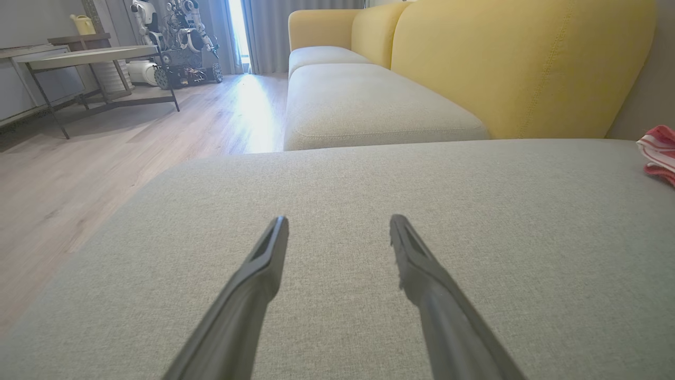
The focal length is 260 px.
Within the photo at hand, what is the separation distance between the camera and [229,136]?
154.7cm

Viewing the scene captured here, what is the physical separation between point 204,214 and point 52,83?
2.498 m

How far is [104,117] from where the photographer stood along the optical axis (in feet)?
6.289

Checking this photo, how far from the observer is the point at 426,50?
1101 mm

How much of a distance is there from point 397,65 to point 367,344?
5.112 feet

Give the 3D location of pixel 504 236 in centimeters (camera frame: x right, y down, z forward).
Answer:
(17.5, 3.7, 26.7)

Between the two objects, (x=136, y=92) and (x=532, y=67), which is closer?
(x=532, y=67)

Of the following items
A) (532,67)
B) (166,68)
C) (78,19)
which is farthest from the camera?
(166,68)

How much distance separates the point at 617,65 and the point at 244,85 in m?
2.948

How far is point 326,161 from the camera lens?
428 mm

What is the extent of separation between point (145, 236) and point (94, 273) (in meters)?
0.058

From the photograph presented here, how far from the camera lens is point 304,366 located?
0.180m

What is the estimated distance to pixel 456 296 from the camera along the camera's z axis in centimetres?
6.8

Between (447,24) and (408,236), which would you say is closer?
(408,236)

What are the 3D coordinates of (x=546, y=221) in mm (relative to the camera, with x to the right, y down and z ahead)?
(234, 23, 282)

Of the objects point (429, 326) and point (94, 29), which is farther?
point (94, 29)

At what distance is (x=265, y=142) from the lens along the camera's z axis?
148.9cm

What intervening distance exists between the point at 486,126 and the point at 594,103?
0.251 m

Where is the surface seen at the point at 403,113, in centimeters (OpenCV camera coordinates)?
(18.1, -24.3, 70.9)

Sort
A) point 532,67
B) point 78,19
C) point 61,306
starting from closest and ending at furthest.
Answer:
point 61,306 < point 532,67 < point 78,19

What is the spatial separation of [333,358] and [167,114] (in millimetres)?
2323

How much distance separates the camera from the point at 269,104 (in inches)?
85.14

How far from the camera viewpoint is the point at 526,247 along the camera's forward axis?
0.254 meters
